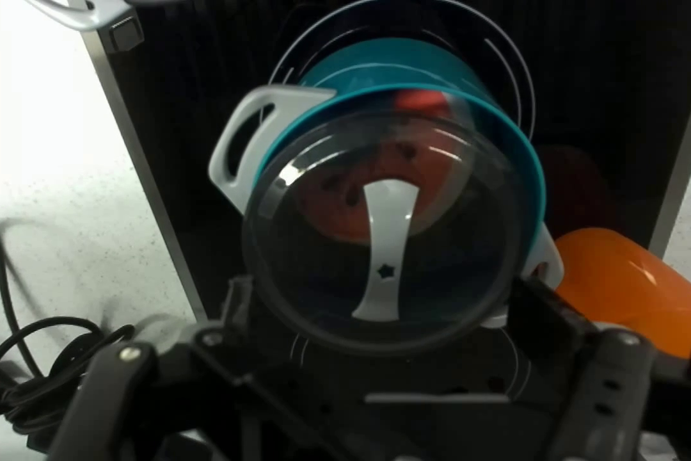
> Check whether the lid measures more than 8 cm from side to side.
Yes.
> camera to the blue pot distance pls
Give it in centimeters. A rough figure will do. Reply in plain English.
I'd estimate 17 cm.
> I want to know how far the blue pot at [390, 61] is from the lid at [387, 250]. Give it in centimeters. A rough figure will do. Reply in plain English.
They're about 7 cm apart.
